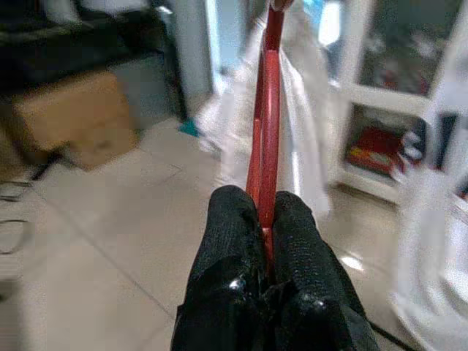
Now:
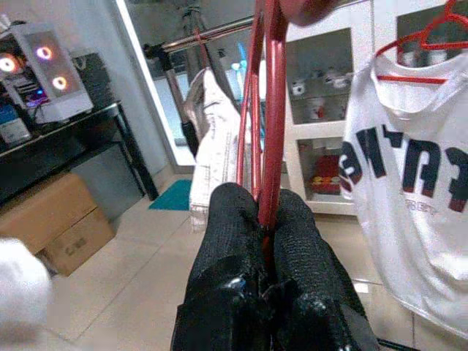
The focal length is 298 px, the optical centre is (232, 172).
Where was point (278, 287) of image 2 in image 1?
on the gripper
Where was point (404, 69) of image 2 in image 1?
out of view
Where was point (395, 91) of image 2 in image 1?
out of view
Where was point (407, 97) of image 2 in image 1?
out of view
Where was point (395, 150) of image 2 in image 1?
out of view
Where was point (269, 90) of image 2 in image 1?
moved
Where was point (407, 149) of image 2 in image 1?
out of view
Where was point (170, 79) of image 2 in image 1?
out of view
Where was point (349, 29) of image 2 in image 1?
out of view
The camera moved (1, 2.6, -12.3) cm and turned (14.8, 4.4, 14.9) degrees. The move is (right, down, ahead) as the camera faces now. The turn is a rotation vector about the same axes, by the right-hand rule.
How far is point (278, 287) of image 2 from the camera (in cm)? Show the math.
In image 1: it moves with the camera, so can't triangulate
Depth by eye ≈ 6.2 cm
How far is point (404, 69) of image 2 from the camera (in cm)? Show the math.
In image 1: out of view, so can't triangulate
Depth by eye ≈ 45.3 cm
